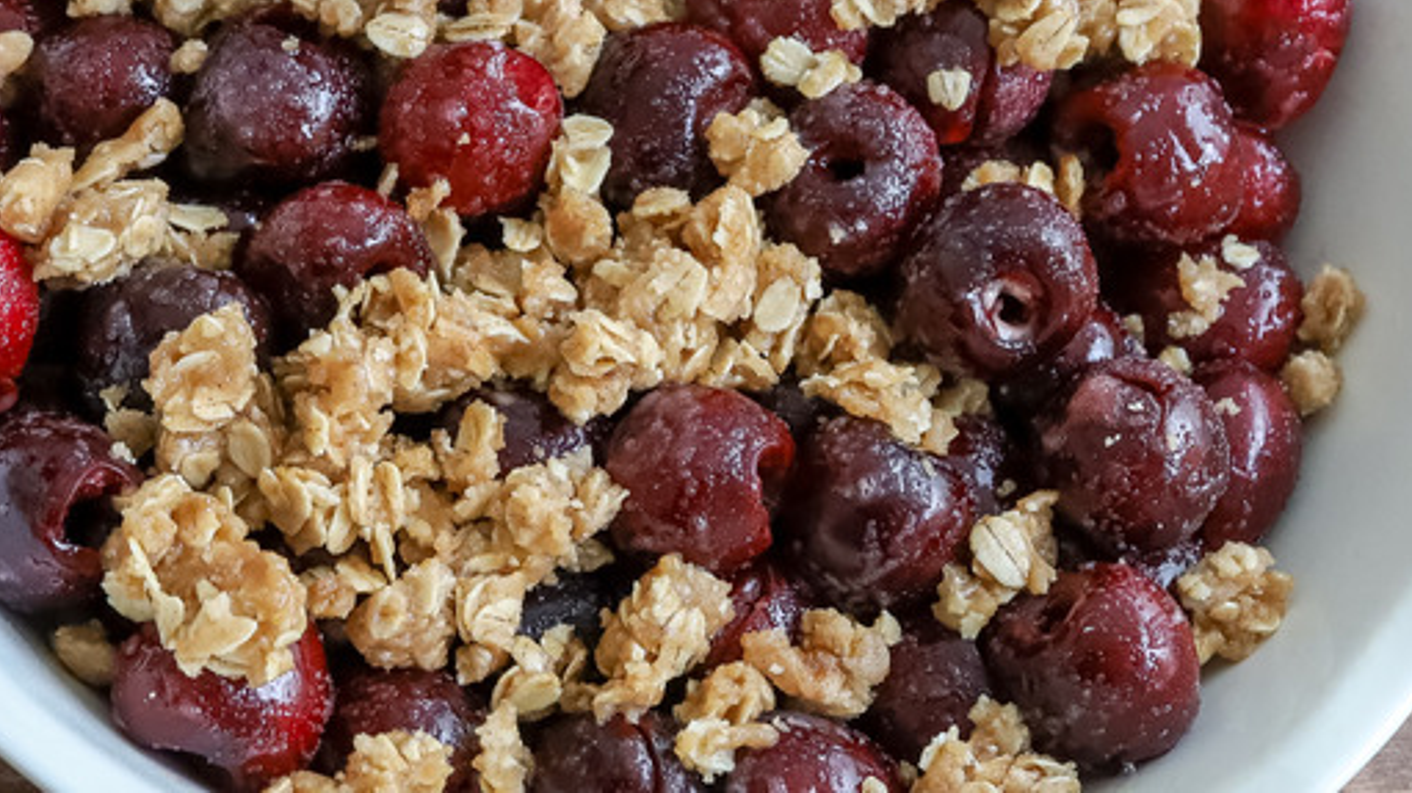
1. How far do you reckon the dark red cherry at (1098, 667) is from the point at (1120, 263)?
5.5 cm or so.
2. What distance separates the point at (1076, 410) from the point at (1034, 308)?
1.2 cm or so.
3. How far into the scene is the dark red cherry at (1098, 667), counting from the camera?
I'd estimate 31.7 cm.
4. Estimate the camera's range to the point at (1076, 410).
That's 32.8 cm.
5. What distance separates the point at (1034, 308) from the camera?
Approximately 33.0 cm.
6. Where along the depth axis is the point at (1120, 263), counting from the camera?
Somewhere near 35.0 cm.
